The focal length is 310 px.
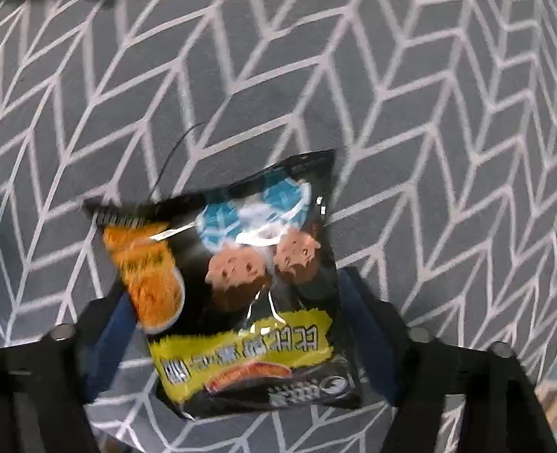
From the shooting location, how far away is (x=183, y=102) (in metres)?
0.108

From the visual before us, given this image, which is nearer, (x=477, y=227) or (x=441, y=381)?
(x=441, y=381)

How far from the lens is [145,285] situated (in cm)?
9.4

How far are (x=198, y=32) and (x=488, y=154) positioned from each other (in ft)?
0.454

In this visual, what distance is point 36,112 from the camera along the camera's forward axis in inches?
4.02

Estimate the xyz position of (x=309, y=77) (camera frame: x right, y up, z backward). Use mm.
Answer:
(13, 56, -110)

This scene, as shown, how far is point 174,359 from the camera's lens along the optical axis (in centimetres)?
9.7

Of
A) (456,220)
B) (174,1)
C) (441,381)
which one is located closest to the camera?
(441,381)

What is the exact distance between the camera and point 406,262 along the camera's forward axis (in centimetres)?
12.3

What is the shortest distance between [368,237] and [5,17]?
216mm

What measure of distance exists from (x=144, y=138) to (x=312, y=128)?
0.064 metres

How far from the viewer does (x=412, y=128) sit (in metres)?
0.115

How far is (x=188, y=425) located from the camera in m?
0.127

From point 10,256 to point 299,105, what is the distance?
0.150 m

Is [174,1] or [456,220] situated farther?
[456,220]

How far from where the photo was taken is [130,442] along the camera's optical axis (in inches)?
5.05

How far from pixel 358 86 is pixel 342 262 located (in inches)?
2.71

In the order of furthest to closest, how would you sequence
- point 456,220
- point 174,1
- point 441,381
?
point 456,220 > point 174,1 > point 441,381

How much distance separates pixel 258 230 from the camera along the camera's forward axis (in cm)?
9.8

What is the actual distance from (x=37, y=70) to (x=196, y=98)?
3.24 inches

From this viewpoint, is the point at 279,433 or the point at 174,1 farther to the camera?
the point at 279,433

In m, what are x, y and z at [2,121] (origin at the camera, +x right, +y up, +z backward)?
(-0.132, 0.047, -0.101)

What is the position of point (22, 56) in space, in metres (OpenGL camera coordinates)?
(-0.122, 0.080, -0.097)
